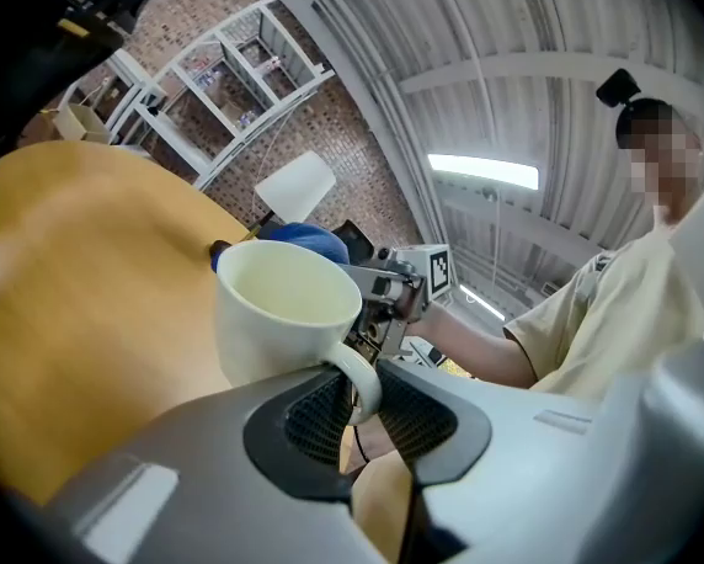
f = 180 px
1. The spot at pixel (191, 315) and the spot at pixel (266, 137): which of them is farther from the lens? Answer in a sentence.
Between the spot at pixel (266, 137) and the spot at pixel (191, 315), the one that lies farther from the camera is the spot at pixel (266, 137).
2. Give the 3D distance separating the spot at pixel (191, 315) and the spot at pixel (382, 136). Answer in a sentence.
Measured in 3D, the distance from the spot at pixel (191, 315) to the spot at pixel (382, 136) is 9 ft.
3. What's the camera depth reading for the spot at pixel (408, 104)? Answer in a sentence.
Measured from the camera, the spot at pixel (408, 104) is 6 ft away.
4. Which is the closer of the two, the spot at pixel (382, 136) or the spot at pixel (286, 367)? Answer in a sentence.
Comparing how far the spot at pixel (382, 136) and the spot at pixel (286, 367) are from the camera, the nearer is the spot at pixel (286, 367).
5. how far away is the spot at pixel (486, 150) from the camera in this shot
Answer in a sentence.
From the look of it, the spot at pixel (486, 150) is 5 ft from the camera.
6. How far away from the viewer does the spot at pixel (481, 126) sit? Answer in a sentence.
The depth of the spot at pixel (481, 126) is 4 ft.
7. Next, the distance between the spot at pixel (408, 104) and the spot at pixel (486, 150). Answer in a sentence.
A string stretched from the spot at pixel (408, 104) to the spot at pixel (486, 150) would measure 4 ft.
8. Say how far the spot at pixel (286, 367) is from the spot at pixel (481, 126). Answer in a sentence.
The estimated distance from the spot at pixel (481, 126) to the spot at pixel (286, 367) is 8 ft.
